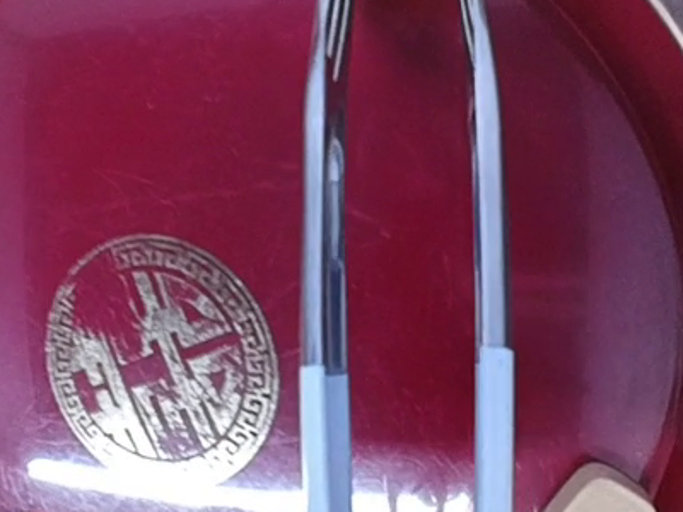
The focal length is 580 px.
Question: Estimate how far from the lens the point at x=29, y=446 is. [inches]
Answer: 6.1 in

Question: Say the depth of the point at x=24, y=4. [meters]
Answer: 0.148 m

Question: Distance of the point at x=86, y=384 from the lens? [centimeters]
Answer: 15.1 cm

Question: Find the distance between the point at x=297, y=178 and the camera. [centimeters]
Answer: 14.0 cm

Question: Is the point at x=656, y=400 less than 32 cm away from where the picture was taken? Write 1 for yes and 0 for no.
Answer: 1

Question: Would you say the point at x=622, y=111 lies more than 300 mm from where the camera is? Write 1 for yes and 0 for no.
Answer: 0

